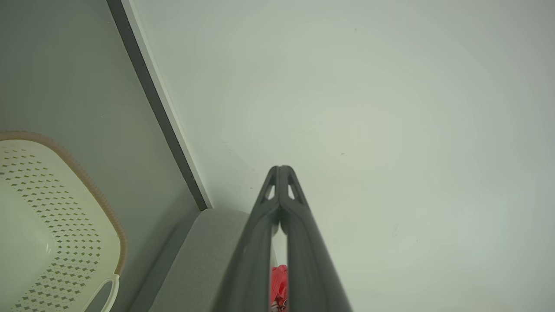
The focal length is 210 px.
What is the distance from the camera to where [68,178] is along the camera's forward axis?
29.1cm

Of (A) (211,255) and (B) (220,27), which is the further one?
(A) (211,255)

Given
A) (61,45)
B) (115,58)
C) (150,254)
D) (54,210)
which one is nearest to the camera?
(54,210)

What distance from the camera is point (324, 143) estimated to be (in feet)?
2.086

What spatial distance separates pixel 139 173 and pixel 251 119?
35.9 centimetres

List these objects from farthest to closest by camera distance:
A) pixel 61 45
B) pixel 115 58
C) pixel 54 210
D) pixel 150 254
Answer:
pixel 150 254, pixel 115 58, pixel 61 45, pixel 54 210

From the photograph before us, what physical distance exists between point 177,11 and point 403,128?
64.3 cm

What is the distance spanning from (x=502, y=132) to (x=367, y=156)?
0.340 meters

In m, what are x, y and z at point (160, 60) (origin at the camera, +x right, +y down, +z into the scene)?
(-0.321, -0.280, 0.548)

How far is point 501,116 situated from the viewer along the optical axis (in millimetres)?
497

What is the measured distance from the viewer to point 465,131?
53.0cm

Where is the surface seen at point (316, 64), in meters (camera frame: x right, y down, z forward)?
(0.095, -0.257, 0.534)

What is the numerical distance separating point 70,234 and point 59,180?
126mm

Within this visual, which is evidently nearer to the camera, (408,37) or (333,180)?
(408,37)

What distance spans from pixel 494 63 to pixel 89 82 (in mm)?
932

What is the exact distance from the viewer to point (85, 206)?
0.326 metres

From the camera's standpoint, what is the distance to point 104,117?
49.9cm

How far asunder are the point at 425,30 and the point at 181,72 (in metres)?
0.603

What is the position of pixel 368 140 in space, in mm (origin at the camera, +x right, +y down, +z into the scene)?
(254, -67, 594)

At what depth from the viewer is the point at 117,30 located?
536 millimetres

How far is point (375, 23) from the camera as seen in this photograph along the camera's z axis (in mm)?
462

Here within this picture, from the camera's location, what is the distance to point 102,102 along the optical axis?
49.9 cm

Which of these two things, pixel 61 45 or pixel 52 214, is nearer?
pixel 52 214
